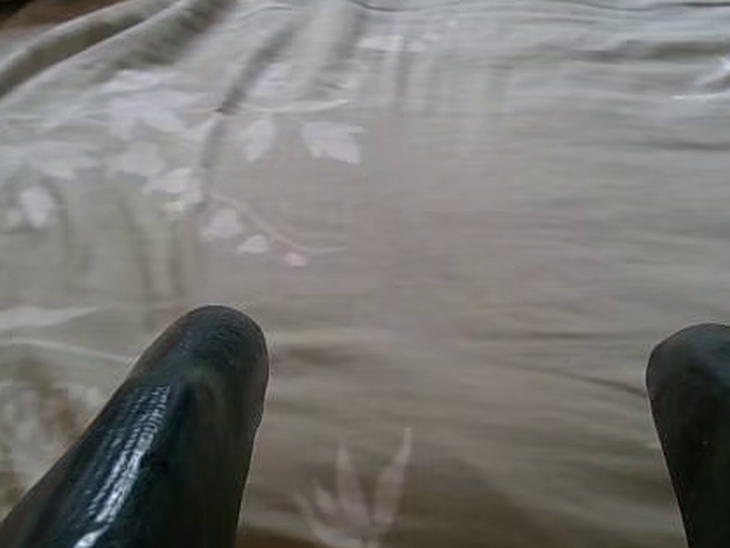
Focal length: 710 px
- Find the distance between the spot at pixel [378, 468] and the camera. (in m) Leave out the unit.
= 0.280
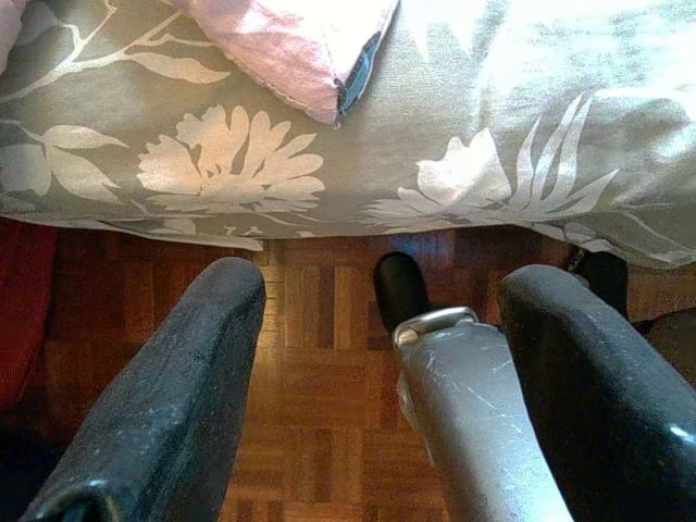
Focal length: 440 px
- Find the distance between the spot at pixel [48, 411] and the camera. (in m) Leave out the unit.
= 0.709
